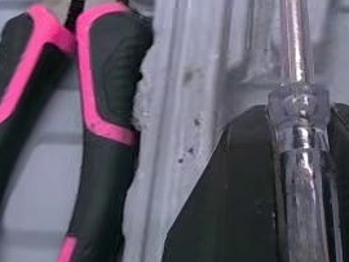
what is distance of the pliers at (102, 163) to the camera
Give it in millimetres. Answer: 142
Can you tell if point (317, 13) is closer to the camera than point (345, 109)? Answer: no
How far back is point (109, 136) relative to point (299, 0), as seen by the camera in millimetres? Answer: 37
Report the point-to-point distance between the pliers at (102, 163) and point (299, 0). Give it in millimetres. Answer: 68
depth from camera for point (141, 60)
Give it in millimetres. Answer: 152
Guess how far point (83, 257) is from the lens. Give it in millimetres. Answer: 135
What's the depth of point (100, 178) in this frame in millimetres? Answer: 141
